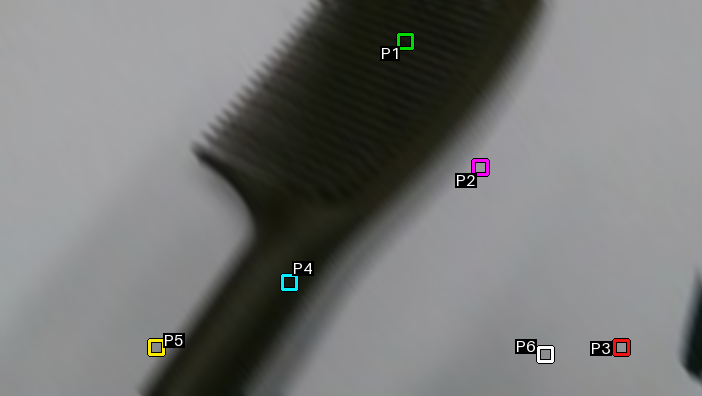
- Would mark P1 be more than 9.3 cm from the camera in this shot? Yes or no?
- Yes
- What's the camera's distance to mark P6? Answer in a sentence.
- From the viewpoint of this photo, mark P6 is 17.0 cm away.
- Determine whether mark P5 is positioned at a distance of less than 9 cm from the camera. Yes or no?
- No
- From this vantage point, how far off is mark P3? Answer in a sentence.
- Mark P3 appears at a camera distance of 16.9 cm.
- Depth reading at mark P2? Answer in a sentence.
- From the viewpoint of this photo, mark P2 is 18.7 cm away.
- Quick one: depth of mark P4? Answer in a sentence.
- The camera sees mark P4 at a depth of 17.3 cm.
